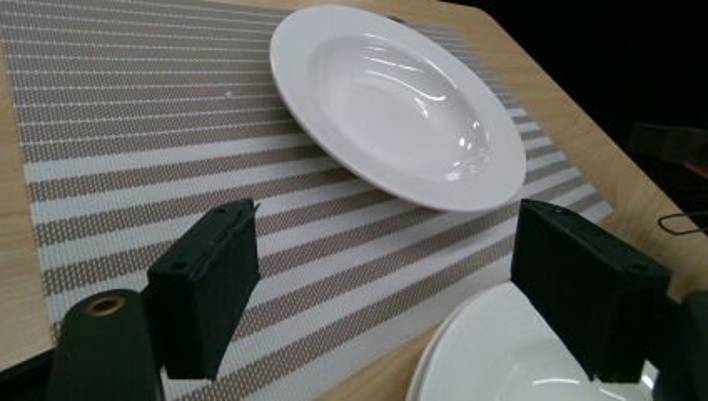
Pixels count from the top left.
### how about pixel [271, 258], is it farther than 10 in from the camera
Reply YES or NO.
NO

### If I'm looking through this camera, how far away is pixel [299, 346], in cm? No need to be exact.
17 cm

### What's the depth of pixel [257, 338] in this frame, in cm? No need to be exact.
16 cm

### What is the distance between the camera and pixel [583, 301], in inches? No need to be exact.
3 in

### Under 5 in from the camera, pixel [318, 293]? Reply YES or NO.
NO

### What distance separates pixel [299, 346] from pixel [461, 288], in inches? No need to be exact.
4 in

